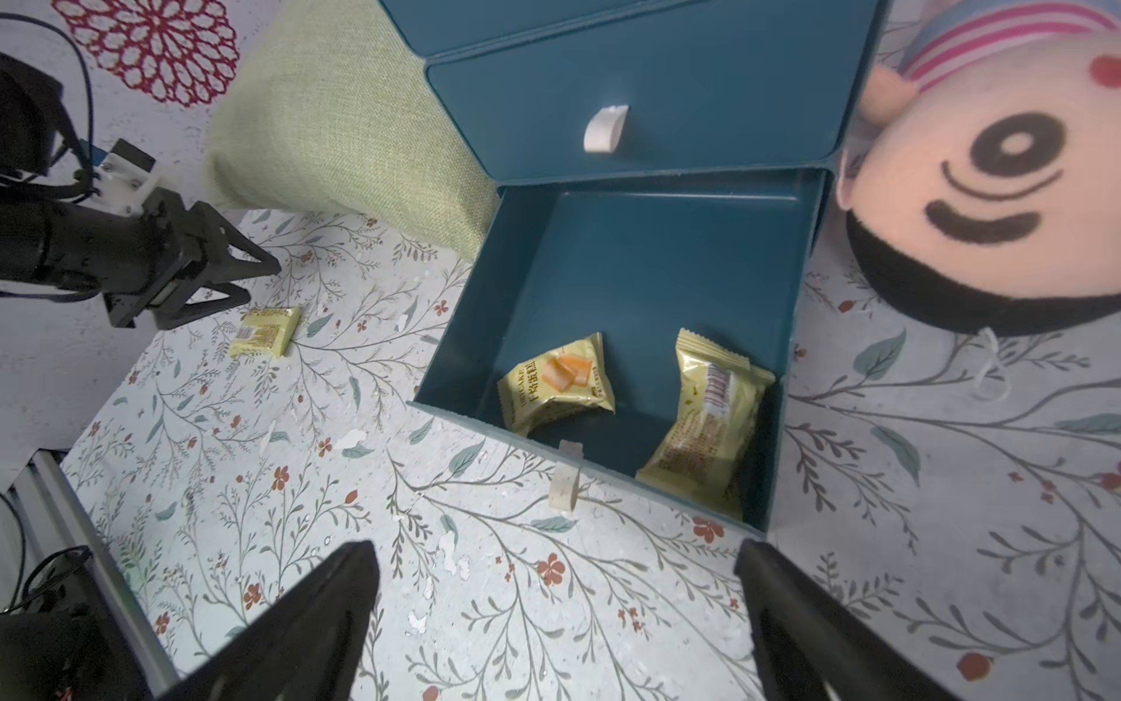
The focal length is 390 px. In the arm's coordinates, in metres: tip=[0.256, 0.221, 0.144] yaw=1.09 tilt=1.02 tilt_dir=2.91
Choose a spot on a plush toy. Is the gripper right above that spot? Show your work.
Plush toy: pixel (995, 181)
Going straight down, the gripper lands at: (653, 573)
Error right in the image ≈ 0.151 m
Error up in the image ≈ 0.116 m
Image right, in the arm's axes = (cos(yaw), sin(yaw)) = (cos(1.09), sin(1.09)) = (0.462, 0.887)
Image up, in the arm's axes = (-sin(yaw), cos(yaw)) = (-0.887, 0.462)
Move = error right * image right + error up * image up = 0.151 * (0.462, 0.887) + 0.116 * (-0.887, 0.462) = (-0.033, 0.188) m
Goal = tip + move = (0.256, 0.221) + (-0.033, 0.188) = (0.223, 0.409) m
Distance to move = sqrt((-0.033)^2 + 0.188^2) = 0.191 m
Lined up (within 0.02 m)? 0.191 >= 0.02, so no
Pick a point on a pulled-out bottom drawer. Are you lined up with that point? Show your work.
Pulled-out bottom drawer: pixel (613, 260)
Going straight down, the gripper lands at: (653, 573)
Error right in the image ≈ -0.006 m
Error up in the image ≈ 0.186 m
Image right, in the arm's axes = (cos(yaw), sin(yaw)) = (cos(1.09), sin(1.09)) = (0.462, 0.887)
Image up, in the arm's axes = (-sin(yaw), cos(yaw)) = (-0.887, 0.462)
Move = error right * image right + error up * image up = -0.006 * (0.462, 0.887) + 0.186 * (-0.887, 0.462) = (-0.168, 0.081) m
Goal = tip + move = (0.256, 0.221) + (-0.168, 0.081) = (0.088, 0.302) m
Distance to move = sqrt((-0.168)^2 + 0.081^2) = 0.187 m
Lined up (within 0.02 m)? 0.187 >= 0.02, so no
